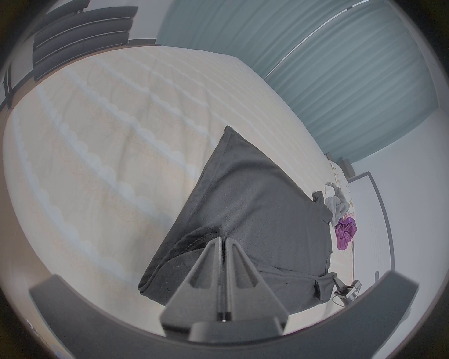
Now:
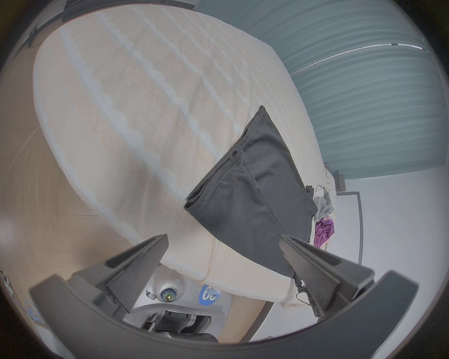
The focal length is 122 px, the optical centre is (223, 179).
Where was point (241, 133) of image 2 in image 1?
[198, 176]
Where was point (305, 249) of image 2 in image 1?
on the gripper
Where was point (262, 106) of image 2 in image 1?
[227, 127]
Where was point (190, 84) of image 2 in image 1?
[118, 141]
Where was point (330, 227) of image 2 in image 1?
[351, 226]
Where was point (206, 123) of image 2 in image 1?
[144, 185]
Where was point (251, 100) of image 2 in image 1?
[210, 125]
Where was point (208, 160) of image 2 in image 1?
[154, 233]
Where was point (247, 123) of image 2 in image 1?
[207, 157]
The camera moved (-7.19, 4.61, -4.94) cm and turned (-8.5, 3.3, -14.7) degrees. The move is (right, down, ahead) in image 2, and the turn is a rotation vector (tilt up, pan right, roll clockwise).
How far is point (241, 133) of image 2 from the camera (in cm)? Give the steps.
In image 1: (198, 176)
Lens distortion: small
Without the rotation = (198, 176) rotated by (8.5, -3.3, 14.7) degrees = (194, 150)
Parallax in x = 194 - 241 = -47 px
Pixels from centre = 194 - 223 = -29 px
Depth = (focal length * move right - pixels from centre * move ahead) / parallax = (122 * (-7.19) - (-29) * (-4.94)) / (-47) = (-877.18 - 143.26) / (-47) = -1020.44 / (-47) = 21.7 cm
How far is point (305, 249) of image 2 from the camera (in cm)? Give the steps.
In image 1: it moves with the camera, so can't triangulate
Estimated depth: about 6.3 cm
